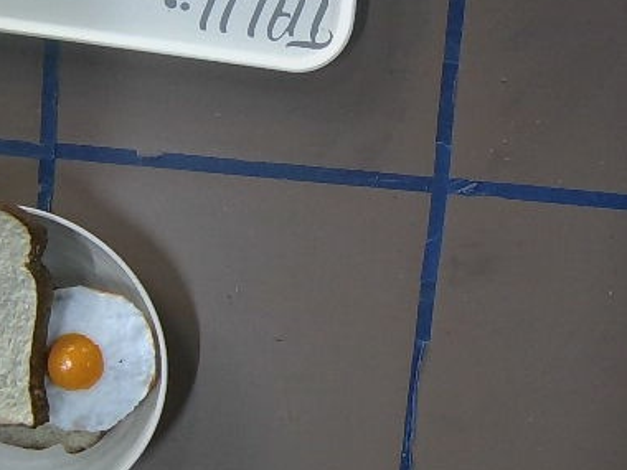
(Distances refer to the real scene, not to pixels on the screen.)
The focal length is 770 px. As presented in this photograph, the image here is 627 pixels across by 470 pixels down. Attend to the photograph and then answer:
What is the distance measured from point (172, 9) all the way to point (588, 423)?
372 millimetres

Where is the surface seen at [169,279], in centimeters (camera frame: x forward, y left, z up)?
(49.6, 9.1, -2.8)

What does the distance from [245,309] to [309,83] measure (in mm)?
148

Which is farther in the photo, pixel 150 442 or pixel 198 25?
pixel 150 442

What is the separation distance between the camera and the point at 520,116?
468mm

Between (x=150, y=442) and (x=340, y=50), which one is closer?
(x=340, y=50)

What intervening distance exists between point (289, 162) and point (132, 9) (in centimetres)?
13.1

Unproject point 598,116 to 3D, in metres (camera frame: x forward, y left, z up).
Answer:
(0.464, -0.177, 0.074)

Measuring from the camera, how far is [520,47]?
1.514ft

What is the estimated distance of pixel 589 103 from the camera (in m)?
0.464

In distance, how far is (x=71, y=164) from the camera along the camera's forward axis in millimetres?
490

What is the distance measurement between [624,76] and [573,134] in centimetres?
4.7

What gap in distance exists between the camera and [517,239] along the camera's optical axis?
479 mm

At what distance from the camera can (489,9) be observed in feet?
1.507

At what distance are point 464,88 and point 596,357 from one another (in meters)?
0.194

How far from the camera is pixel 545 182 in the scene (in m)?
0.472

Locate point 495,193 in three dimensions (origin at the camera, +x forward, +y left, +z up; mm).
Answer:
(476, -115, 26)

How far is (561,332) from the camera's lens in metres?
0.486

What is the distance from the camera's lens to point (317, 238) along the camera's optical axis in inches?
19.15

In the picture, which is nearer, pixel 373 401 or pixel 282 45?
pixel 282 45

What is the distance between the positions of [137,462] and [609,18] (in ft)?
1.352
